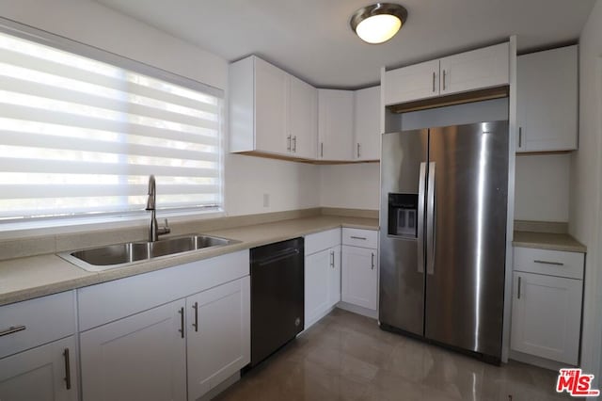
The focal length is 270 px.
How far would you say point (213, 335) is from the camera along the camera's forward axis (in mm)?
1588

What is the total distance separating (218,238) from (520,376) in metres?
2.27

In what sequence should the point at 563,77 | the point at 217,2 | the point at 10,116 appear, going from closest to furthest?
1. the point at 10,116
2. the point at 217,2
3. the point at 563,77

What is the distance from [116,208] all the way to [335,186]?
233cm

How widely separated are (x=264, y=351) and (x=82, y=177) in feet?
5.24

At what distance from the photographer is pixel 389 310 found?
7.79 ft

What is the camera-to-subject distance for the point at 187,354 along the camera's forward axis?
1.47 meters

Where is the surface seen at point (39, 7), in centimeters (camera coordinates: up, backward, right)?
(101, -143, -136)

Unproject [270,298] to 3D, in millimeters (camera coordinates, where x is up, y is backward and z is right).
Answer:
(-697, -1944, -217)

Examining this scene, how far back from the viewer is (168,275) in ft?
4.50

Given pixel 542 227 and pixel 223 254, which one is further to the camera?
pixel 542 227

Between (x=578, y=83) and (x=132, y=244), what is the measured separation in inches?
130

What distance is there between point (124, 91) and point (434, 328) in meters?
2.79

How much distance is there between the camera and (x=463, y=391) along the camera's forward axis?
1720 millimetres

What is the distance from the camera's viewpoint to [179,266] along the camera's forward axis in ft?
4.63

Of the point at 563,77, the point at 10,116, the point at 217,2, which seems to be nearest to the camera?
the point at 10,116

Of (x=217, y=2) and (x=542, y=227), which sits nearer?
(x=217, y=2)

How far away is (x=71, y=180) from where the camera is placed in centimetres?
155

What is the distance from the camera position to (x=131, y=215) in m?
1.79

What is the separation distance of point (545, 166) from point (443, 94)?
107cm

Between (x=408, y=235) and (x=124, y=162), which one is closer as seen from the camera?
(x=124, y=162)

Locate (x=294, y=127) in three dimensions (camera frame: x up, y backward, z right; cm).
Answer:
(69, -258, -6)

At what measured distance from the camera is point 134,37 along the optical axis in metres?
1.77
